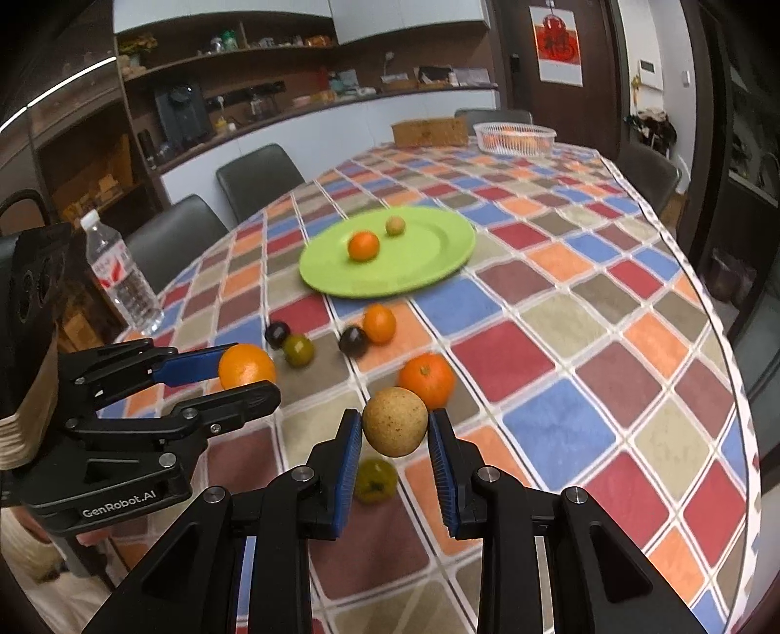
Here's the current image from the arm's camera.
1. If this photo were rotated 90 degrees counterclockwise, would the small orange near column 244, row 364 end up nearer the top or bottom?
bottom
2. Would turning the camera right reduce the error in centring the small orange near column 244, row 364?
no
